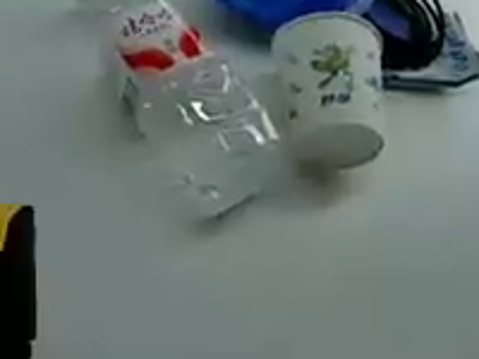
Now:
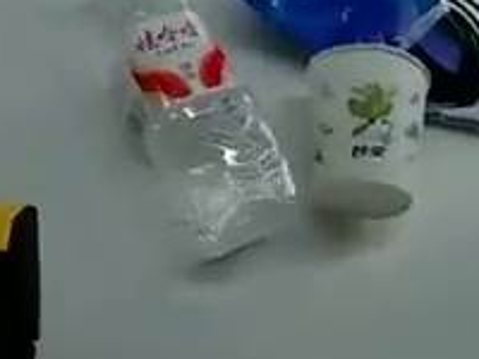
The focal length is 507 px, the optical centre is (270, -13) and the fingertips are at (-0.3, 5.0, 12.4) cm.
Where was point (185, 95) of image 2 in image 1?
[170, 66]
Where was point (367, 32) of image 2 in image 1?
[321, 5]
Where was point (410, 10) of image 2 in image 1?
out of view
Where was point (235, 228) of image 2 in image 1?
[229, 184]
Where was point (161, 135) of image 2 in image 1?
[152, 111]
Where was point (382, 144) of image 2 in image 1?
[347, 92]
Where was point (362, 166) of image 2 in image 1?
[332, 112]
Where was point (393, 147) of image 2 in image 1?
[357, 94]
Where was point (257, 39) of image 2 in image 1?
[224, 26]
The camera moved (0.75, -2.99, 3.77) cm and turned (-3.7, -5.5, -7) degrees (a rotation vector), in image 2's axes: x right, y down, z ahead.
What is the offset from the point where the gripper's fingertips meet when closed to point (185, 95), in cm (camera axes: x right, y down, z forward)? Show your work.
Same point in image 1: (170, 66)
Lens distortion: small
Without the rotation = (170, 66) rotated by (3.7, 5.5, 7) degrees = (214, 22)
Parallax in y = 22 - 95 = -73 px
Pixels from centre = 22 - (-13) = 35 px
Depth = (focal length * move down - pixels from centre * move ahead) / parallax = (507 * (-2.99) - 35 * 3.77) / (-73) = (-1515.93 - 131.95) / (-73) = -1647.88 / (-73) = 22.6 cm
Right of the camera ≈ -3.9 cm
Down from the camera ≈ 5.0 cm
From the fingertips = (right, down, depth) - fingertips = (-3.9, 5.0, 22.6) - (-0.3, 5.0, 12.4) = (-3.6, 0.0, 10.2) cm
Between the fingers? no
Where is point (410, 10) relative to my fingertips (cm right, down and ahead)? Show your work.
Same point in image 1: out of view, so can't triangulate
Estimated depth ≈ 32.8 cm
Right of the camera ≈ 9.3 cm
Down from the camera ≈ 1.6 cm
From the fingertips = (right, down, depth) - fingertips = (9.3, 1.6, 32.8) - (-0.3, 5.0, 12.4) = (9.6, -3.4, 20.4) cm
Between the fingers? no
